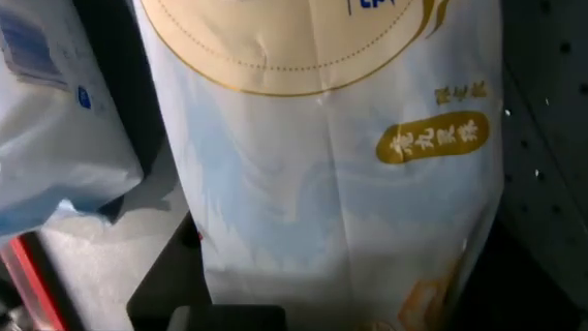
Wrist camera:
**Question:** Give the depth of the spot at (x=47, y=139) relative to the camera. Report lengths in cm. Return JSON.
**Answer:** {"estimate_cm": 12.5}

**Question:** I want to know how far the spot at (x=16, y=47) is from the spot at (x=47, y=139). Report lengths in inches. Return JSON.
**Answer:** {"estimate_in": 1.3}

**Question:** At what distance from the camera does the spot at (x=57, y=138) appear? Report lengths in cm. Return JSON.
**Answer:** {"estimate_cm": 12.9}

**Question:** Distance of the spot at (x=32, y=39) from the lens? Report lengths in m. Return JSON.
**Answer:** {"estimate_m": 0.131}

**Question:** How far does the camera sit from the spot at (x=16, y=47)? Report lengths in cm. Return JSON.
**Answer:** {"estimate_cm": 12.4}

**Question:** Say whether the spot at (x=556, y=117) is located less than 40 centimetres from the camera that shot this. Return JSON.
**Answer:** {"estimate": true}

